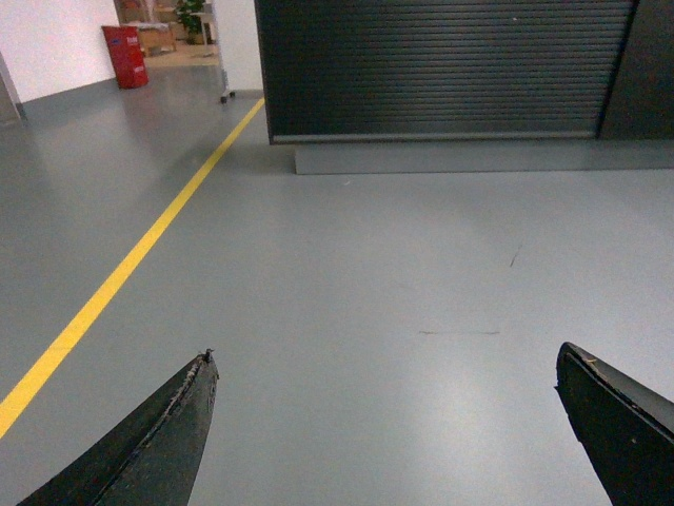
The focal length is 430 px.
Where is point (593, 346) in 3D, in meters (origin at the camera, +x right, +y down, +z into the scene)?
(0.553, 0.191, 0.946)

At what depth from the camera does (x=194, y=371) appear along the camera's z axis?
89 mm

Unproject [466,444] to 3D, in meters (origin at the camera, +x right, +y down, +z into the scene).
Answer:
(0.209, 0.323, 0.743)

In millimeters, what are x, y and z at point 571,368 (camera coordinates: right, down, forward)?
(49, 24, 92)

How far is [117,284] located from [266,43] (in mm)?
974

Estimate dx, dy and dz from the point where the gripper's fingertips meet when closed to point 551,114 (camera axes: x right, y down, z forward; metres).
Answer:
(0.786, -0.597, 1.541)

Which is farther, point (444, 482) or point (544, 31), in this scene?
point (544, 31)

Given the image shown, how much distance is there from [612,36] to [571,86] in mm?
199

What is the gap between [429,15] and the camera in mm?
1467

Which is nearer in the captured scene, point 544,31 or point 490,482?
point 490,482

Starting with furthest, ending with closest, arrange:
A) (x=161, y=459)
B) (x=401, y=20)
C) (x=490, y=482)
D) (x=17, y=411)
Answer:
(x=401, y=20) > (x=17, y=411) > (x=490, y=482) > (x=161, y=459)

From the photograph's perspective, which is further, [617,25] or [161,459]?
[617,25]

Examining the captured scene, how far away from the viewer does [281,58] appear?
5.029 ft

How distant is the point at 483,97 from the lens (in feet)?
5.261

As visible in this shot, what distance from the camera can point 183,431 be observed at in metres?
0.082

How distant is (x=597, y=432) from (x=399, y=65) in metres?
1.650

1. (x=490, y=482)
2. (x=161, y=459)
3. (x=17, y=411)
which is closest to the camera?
(x=161, y=459)

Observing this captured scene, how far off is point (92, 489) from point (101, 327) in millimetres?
1109

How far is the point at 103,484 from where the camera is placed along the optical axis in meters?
0.064

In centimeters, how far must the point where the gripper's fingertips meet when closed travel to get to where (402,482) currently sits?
67.9

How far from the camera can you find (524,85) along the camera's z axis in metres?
1.589

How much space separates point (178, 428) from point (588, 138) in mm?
1955

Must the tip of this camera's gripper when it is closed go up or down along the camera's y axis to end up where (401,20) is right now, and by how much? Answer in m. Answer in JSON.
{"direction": "up", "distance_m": 0.866}

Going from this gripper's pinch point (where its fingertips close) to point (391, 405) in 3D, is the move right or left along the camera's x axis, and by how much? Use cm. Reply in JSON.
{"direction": "right", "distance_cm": 7.6}

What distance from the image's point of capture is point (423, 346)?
0.955 meters

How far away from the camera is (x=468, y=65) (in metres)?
1.548

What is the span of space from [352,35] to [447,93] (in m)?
0.408
